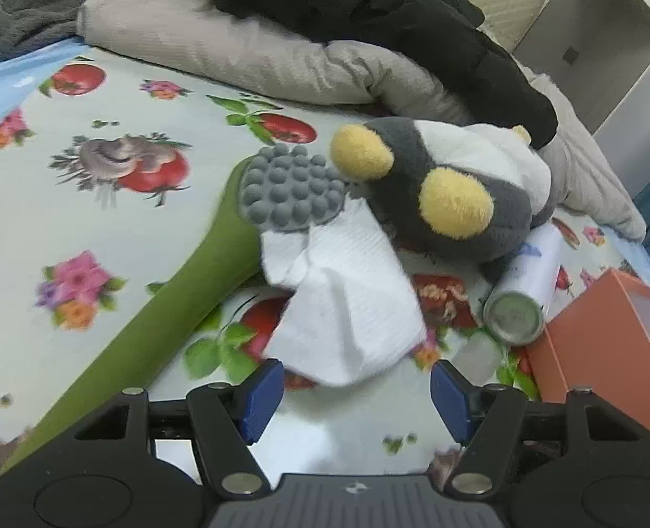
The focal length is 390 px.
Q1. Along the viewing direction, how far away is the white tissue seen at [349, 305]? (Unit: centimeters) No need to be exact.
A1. 23 cm

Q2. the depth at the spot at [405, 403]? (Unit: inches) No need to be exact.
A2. 10 in

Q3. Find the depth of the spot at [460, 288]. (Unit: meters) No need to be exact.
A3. 0.31 m

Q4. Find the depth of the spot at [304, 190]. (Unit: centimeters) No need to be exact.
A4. 28 cm

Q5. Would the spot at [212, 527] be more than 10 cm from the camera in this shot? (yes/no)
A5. No

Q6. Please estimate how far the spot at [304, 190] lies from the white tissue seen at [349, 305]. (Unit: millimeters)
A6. 99 mm

